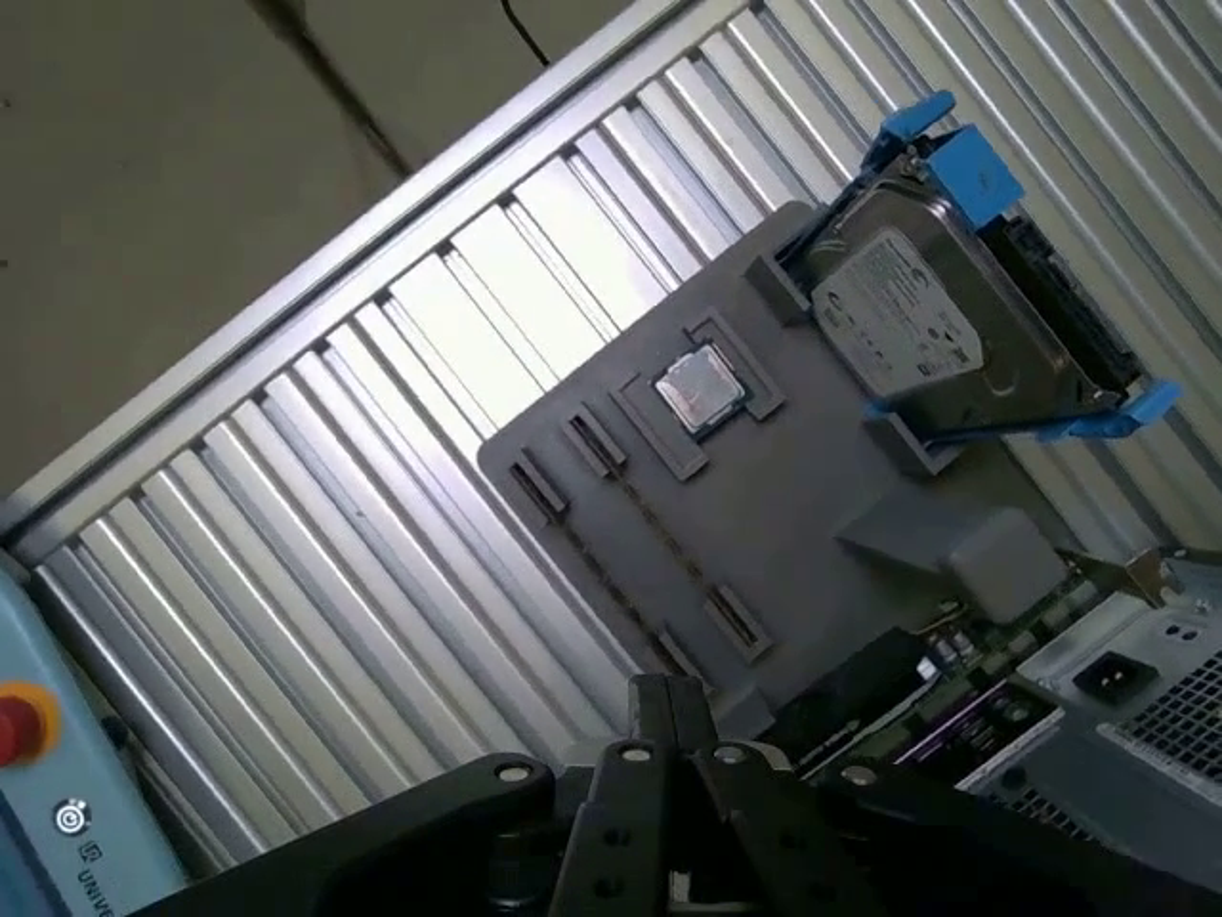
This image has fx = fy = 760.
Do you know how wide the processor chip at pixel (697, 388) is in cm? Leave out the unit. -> 3.3
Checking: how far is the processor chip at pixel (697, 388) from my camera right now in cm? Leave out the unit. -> 35.8
